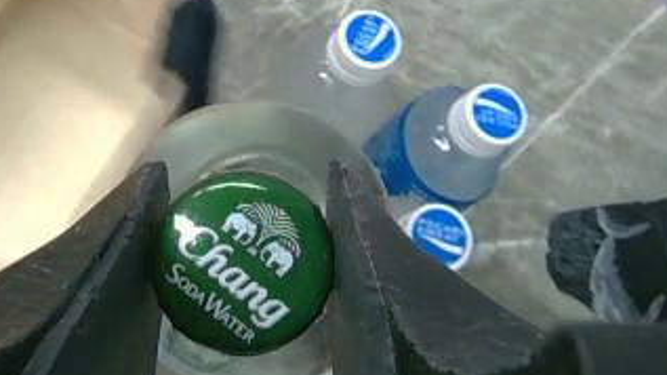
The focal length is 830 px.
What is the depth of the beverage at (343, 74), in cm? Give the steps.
Real size ≈ 6.0 cm
Edges: (301, 38), (390, 114)
Apparent size = sqrt((390 - 301)^2 + (114 - 38)^2) = 117 px
Depth = focal length * real size / apparent size = 830 * 6.0 / 117 = 42.6 cm
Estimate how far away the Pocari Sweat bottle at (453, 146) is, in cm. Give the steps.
Real size ≈ 6.0 cm
Edges: (429, 90), (476, 201)
Apparent size = sqrt((476 - 429)^2 + (201 - 90)^2) = 121 px
Depth = focal length * real size / apparent size = 830 * 6.0 / 121 = 41.2 cm
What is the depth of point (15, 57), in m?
0.555
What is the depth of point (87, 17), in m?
0.573
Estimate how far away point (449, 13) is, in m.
0.636
